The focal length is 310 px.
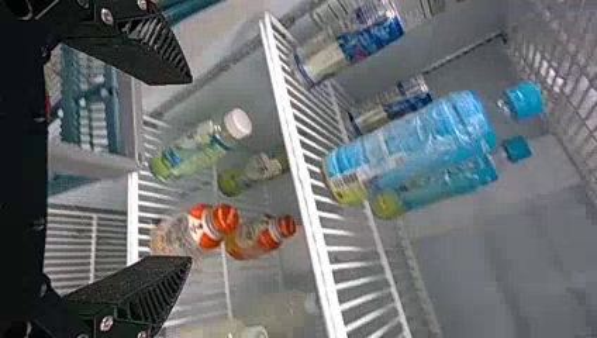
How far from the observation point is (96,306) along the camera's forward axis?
11.2 cm

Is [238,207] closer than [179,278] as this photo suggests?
No

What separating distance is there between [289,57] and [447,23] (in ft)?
0.926

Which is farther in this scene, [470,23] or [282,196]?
[282,196]

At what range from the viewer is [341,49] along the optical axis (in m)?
0.350

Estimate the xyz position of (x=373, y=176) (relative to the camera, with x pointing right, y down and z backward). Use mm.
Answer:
(71, 9, -307)

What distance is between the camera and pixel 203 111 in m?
0.545

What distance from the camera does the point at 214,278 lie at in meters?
0.525

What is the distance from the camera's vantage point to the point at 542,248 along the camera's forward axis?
18.22 inches

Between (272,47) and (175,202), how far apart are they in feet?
1.073

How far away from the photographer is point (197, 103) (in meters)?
0.523

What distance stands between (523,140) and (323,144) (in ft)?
0.791

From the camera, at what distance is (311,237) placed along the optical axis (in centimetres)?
26.9

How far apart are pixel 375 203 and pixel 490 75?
34.1 cm

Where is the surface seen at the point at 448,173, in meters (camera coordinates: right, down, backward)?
(0.184, 0.008, -0.387)

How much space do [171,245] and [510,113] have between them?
42.1 cm

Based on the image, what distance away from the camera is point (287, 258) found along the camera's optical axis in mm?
662

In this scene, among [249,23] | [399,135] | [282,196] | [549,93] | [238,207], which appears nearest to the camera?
[399,135]

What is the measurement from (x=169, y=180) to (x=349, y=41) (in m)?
0.353

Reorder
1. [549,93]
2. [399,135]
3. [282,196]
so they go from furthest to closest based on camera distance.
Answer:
1. [282,196]
2. [549,93]
3. [399,135]

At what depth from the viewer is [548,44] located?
0.388 meters

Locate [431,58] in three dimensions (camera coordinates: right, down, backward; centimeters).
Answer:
(23.3, -19.9, -55.4)

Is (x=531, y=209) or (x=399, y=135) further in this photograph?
(x=531, y=209)
